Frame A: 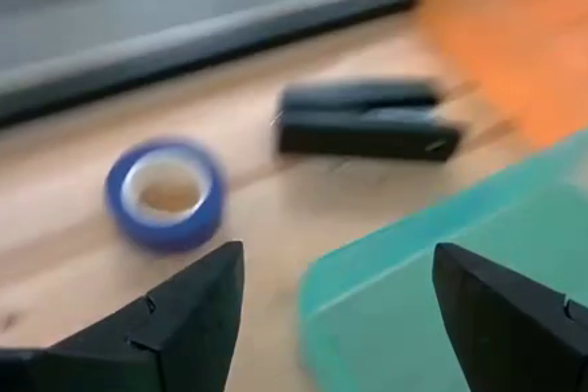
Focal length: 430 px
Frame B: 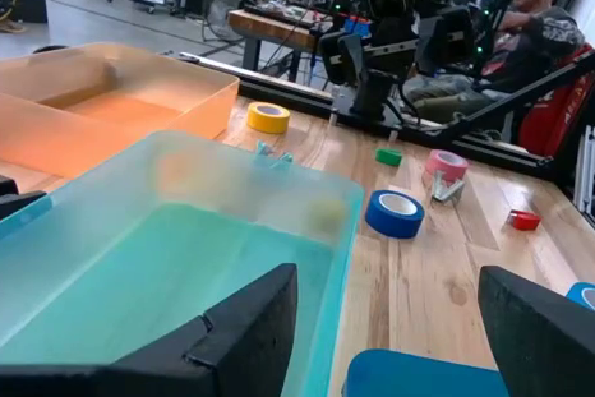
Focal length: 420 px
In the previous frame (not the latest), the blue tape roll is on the left.
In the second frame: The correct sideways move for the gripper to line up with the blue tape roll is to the right.
